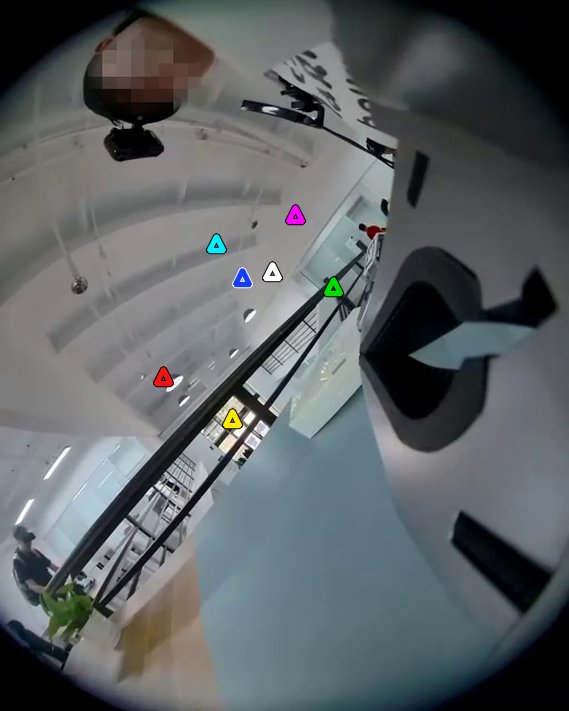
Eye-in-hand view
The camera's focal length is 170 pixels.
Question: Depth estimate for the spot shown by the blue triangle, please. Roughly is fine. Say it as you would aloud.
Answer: Five hundred thirty-one centimetres

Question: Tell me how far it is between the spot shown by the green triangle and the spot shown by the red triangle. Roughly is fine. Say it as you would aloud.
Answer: Five hundred twenty-seven centimetres

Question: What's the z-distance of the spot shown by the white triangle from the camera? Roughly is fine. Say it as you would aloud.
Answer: Four hundred ninety-two centimetres

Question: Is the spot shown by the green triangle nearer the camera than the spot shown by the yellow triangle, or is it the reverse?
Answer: The spot shown by the green triangle

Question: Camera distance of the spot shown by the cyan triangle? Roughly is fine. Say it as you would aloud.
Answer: Three hundred twenty-nine centimetres

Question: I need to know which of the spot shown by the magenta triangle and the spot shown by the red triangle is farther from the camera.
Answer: The spot shown by the red triangle

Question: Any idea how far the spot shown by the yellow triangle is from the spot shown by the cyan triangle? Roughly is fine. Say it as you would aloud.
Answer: Six hundred eighteen centimetres

